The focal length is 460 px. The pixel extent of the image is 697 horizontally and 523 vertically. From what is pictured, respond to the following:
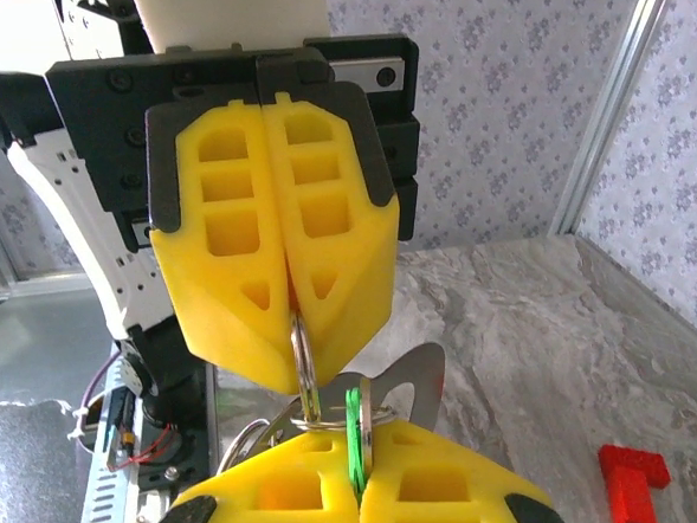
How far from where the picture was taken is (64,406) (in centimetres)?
54.0

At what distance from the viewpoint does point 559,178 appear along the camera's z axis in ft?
3.006

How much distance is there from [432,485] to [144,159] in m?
0.115

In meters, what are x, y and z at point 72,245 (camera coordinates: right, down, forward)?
(-0.263, -0.015, 0.442)

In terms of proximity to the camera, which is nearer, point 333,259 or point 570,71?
point 333,259

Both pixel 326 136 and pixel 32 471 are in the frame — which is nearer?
pixel 326 136

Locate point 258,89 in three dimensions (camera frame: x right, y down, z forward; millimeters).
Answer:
(-23, -45, 120)

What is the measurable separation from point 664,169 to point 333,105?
845mm

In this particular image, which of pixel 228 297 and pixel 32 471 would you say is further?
pixel 32 471

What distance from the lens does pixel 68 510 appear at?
447 mm

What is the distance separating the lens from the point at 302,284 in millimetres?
87

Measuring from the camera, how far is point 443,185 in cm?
85.0

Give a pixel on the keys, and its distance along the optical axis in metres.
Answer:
(353, 426), 0.076 metres

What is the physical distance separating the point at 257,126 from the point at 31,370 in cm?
62.8

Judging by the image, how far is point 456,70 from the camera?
73.0cm

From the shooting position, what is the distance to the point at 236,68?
0.124m

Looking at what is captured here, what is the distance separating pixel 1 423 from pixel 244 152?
0.590m

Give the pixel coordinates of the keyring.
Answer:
[302, 361]

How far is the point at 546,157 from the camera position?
2.879 feet
